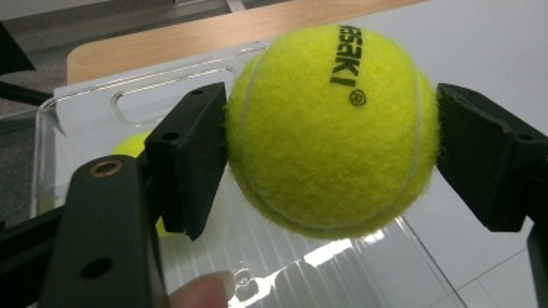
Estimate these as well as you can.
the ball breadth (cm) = 6.6
